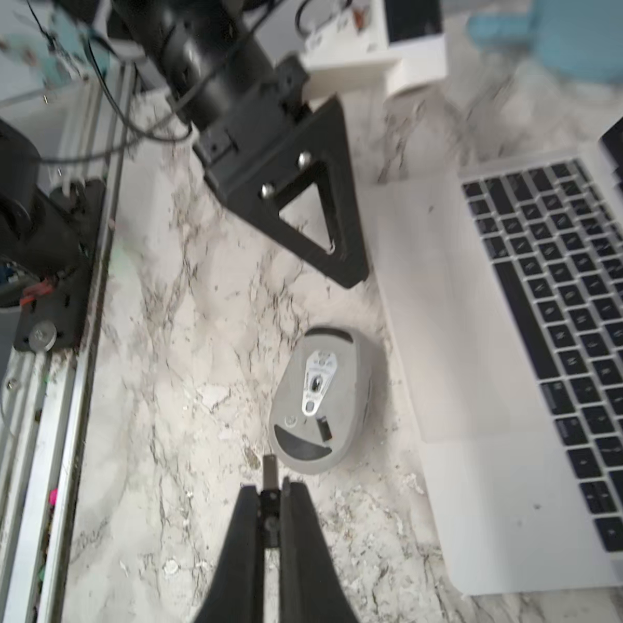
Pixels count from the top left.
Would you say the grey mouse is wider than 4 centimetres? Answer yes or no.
Yes.

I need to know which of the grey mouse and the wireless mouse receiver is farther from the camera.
The grey mouse.

